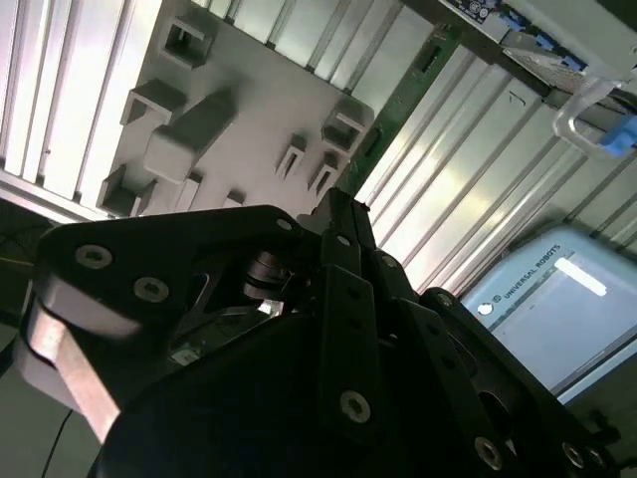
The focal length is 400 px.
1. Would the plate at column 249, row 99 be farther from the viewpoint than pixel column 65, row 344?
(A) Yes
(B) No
(A) Yes
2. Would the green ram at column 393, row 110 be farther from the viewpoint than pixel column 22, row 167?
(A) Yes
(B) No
(B) No
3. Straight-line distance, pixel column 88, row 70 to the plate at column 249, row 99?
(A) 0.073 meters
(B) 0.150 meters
(B) 0.150 meters
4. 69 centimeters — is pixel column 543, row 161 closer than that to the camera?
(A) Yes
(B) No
(A) Yes
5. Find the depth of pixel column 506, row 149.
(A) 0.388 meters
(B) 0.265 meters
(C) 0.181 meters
(A) 0.388 meters
